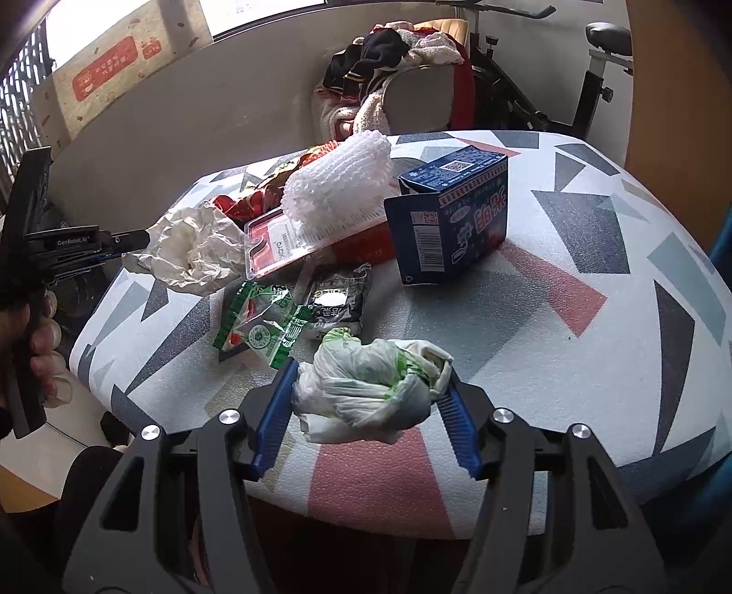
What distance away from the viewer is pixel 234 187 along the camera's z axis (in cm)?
50.0

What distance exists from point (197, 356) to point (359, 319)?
0.514 ft

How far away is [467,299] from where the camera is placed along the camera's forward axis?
197 millimetres

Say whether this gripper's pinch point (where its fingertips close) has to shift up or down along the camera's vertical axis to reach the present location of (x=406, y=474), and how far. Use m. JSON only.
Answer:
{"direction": "down", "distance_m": 0.061}

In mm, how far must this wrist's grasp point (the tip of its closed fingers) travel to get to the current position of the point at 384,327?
70

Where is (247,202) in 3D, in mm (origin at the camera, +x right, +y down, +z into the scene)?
(-133, -101, 284)

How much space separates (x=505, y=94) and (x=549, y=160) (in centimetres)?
82.8

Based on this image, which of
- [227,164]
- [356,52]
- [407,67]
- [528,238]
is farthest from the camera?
[227,164]

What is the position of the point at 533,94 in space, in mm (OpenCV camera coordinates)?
(766, -909, 878)

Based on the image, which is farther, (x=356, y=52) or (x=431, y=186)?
(x=356, y=52)

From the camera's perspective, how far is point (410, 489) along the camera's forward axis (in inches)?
4.81

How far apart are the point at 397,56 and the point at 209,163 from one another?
3.034 feet

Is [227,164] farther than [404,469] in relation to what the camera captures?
Yes

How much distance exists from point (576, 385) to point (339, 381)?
0.485ft

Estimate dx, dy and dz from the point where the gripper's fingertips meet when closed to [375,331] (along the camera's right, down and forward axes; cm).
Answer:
(0.6, -0.9, 6.8)

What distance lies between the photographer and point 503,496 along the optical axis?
44mm

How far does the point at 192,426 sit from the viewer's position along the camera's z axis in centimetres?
17.0

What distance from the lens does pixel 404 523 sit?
0.112 meters

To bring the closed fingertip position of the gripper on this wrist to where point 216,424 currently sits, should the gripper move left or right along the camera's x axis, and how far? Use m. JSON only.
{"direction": "left", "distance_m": 0.046}

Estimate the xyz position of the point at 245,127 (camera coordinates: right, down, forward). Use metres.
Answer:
(-0.534, -0.734, 1.012)

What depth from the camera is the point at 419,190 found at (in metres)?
0.171

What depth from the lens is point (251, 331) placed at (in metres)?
0.178

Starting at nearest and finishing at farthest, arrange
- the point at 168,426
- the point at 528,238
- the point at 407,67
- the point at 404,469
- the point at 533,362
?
1. the point at 404,469
2. the point at 533,362
3. the point at 168,426
4. the point at 528,238
5. the point at 407,67

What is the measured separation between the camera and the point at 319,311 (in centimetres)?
19.4

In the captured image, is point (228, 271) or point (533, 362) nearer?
point (533, 362)

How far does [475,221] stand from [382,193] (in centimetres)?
8.8

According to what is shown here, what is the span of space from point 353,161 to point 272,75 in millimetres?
1142
